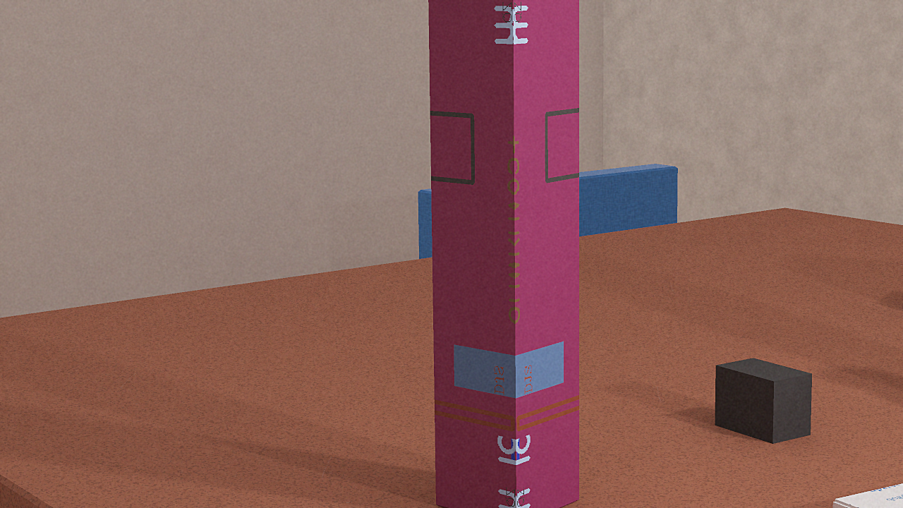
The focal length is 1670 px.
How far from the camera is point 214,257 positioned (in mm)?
4031

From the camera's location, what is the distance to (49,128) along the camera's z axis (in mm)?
3721

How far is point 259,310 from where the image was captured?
104.6 centimetres

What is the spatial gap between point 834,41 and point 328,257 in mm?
1366

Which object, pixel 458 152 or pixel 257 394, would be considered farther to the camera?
pixel 257 394

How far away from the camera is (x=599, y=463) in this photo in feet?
2.364

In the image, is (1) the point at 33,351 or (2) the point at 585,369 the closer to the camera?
(2) the point at 585,369

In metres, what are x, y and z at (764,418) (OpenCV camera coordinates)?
(0.140, 0.073, 0.748)

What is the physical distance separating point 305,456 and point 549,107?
0.206 m

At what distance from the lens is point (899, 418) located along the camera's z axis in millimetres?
784

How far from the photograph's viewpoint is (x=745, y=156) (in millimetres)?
4372

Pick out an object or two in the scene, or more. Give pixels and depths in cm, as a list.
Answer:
- block (763,400): 74.7 cm

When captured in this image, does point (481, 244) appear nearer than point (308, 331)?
Yes

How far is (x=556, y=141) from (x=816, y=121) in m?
3.657

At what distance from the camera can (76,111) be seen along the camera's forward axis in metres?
3.758

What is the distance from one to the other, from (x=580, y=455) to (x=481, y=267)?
0.137 metres

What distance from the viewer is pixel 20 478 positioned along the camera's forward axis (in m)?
0.709

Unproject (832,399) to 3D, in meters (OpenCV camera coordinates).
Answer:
(0.186, 0.071, 0.818)
